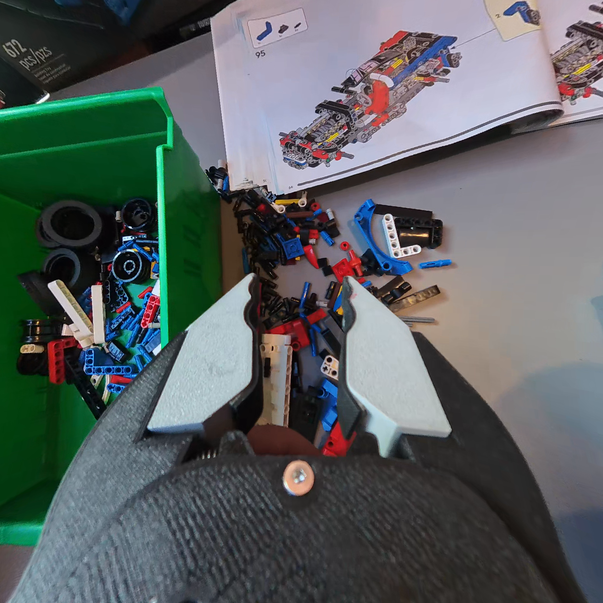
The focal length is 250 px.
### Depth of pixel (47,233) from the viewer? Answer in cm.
I'd say 21.8 centimetres.

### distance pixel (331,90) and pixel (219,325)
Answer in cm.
Around 24.6 centimetres.

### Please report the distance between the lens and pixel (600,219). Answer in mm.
Depth: 203 millimetres.

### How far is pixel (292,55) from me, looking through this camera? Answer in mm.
It's roughly 238 millimetres from the lens.

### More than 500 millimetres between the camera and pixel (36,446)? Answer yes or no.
no

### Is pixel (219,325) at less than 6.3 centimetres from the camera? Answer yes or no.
no

